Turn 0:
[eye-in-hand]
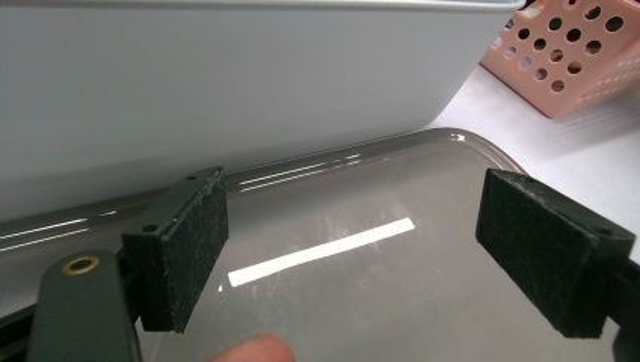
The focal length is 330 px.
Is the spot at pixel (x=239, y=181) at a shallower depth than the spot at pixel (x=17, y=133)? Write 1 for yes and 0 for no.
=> 0
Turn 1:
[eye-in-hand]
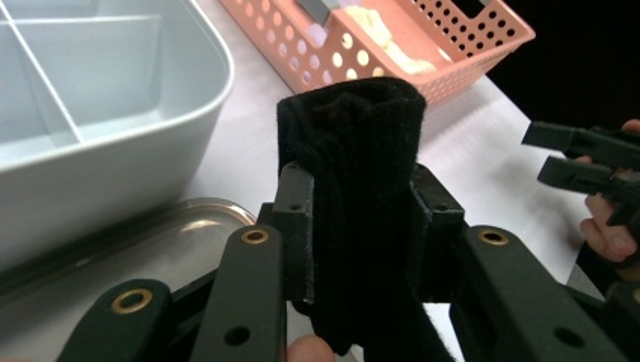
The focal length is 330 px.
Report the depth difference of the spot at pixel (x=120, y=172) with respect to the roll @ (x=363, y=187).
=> Taking the roll @ (x=363, y=187) as the reference, the spot at pixel (x=120, y=172) is farther away by 2.9 cm.
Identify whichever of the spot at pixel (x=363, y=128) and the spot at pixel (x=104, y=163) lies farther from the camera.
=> Of the spot at pixel (x=363, y=128) and the spot at pixel (x=104, y=163), the one with the larger depth is the spot at pixel (x=104, y=163).
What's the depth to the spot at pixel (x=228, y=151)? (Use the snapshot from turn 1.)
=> From the lens, the spot at pixel (x=228, y=151) is about 20.9 cm away.
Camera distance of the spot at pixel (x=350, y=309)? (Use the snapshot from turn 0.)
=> Along the camera's viewing axis, the spot at pixel (x=350, y=309) is 12.1 cm out.
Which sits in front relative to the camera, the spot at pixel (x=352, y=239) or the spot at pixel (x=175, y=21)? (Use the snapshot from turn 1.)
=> Depth-wise, of the spot at pixel (x=352, y=239) and the spot at pixel (x=175, y=21), the nearer is the spot at pixel (x=352, y=239).
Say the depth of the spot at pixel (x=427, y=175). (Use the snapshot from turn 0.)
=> The spot at pixel (x=427, y=175) has a depth from the camera of 17.4 cm.
